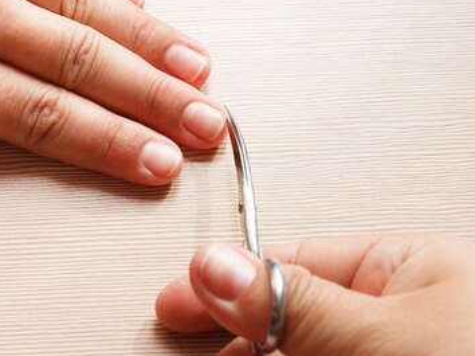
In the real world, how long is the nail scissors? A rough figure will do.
8 cm or so.
